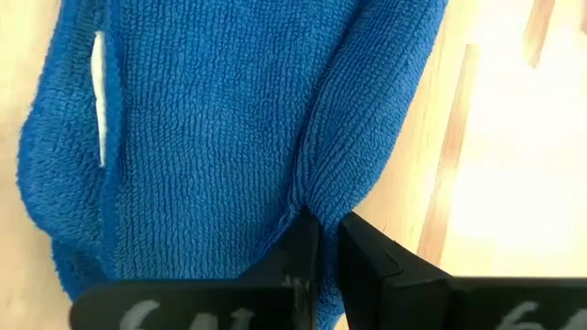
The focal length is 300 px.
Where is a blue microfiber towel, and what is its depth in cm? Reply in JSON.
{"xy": [211, 137], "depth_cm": 9.6}
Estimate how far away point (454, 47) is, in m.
0.118
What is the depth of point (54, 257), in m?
0.086
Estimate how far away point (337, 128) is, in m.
0.097
